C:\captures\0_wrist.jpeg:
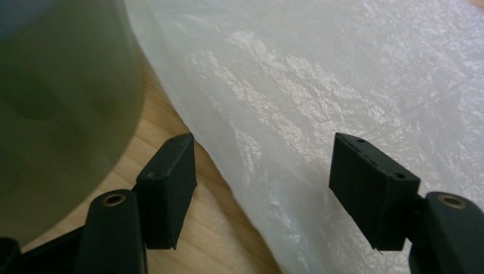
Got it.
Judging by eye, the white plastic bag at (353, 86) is 13.0 cm from the camera.
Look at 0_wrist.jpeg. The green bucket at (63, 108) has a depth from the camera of 7.7 cm.
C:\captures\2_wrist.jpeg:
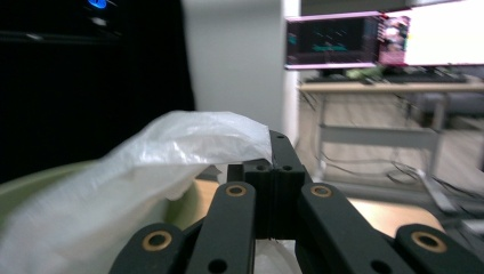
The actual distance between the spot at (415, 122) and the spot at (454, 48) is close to 190.7 cm.
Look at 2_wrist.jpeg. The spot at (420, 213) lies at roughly 48.0 cm from the camera.
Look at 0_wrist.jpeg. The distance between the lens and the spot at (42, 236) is 9.4 cm.
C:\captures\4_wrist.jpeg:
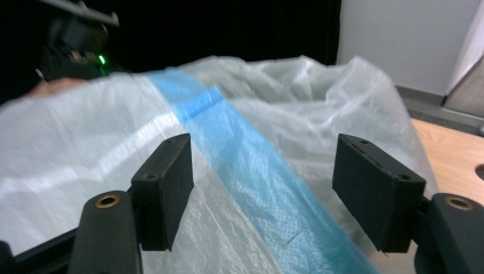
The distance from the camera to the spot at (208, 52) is 142.7 cm.
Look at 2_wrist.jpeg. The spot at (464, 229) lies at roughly 129.2 cm from the camera.
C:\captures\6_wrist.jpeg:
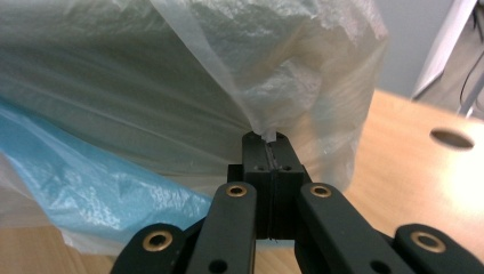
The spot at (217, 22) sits 8.6 cm from the camera.
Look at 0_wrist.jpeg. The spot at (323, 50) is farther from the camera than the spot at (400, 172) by 8.5 cm.
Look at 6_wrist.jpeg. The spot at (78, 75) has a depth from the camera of 10.2 cm.
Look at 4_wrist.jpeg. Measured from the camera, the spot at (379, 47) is 160.0 cm away.
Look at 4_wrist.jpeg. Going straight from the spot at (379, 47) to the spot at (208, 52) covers 110.4 cm.
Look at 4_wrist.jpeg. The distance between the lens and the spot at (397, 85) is 163.7 cm.
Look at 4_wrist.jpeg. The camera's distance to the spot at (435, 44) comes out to 139.4 cm.
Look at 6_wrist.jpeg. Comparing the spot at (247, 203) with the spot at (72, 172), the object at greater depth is the spot at (72, 172).
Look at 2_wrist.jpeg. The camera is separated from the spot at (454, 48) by 139.3 cm.
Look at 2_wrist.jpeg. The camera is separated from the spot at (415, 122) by 302.8 cm.
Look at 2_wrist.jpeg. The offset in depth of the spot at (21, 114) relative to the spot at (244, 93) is -78.7 cm.
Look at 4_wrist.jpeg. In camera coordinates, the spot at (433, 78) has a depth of 148.3 cm.
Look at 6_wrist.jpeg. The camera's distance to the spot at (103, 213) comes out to 12.4 cm.
